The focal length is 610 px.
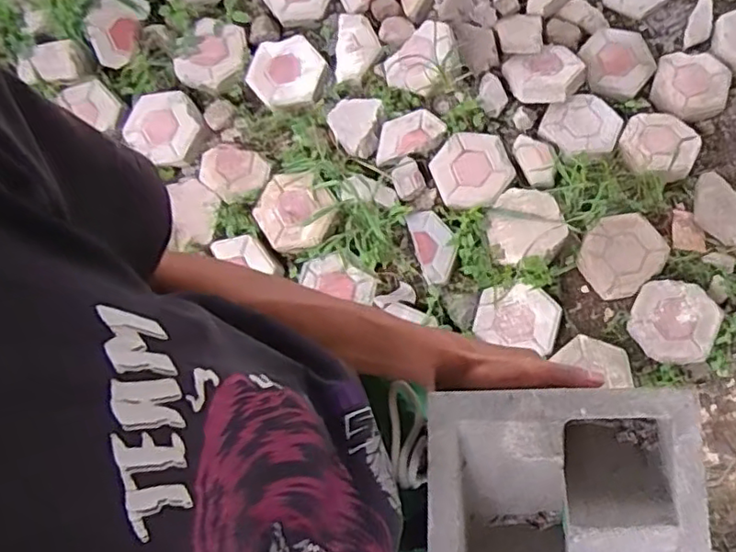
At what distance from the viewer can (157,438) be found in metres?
0.249

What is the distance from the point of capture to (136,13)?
174.9 cm

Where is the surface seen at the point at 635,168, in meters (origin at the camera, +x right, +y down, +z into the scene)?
(0.667, -0.269, 1.427)

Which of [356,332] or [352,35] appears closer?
[356,332]

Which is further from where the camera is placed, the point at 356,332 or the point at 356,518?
the point at 356,332

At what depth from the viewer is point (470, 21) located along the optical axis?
5.302 feet

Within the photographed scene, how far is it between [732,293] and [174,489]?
1.422 meters

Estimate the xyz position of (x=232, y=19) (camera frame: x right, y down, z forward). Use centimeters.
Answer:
(-34.9, -69.6, 177.7)

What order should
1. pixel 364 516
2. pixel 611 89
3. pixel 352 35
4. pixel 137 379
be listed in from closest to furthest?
1. pixel 137 379
2. pixel 364 516
3. pixel 611 89
4. pixel 352 35

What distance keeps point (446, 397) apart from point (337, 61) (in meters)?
1.414

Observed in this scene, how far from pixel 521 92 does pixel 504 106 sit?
0.194 ft

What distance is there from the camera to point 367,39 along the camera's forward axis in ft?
5.497

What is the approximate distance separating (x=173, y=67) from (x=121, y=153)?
1.549 metres

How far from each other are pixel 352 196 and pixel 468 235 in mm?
307

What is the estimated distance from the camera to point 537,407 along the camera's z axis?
430 mm

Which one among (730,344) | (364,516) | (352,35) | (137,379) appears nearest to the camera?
(137,379)

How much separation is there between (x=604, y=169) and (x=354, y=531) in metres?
1.287

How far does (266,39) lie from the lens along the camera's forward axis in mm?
1739

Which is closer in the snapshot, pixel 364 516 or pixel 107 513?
pixel 107 513

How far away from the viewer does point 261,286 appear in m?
0.467

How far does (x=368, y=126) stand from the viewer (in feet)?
5.260

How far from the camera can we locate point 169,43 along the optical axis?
1776 mm

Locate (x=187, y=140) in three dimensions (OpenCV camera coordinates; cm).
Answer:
(-44.4, -35.0, 170.6)
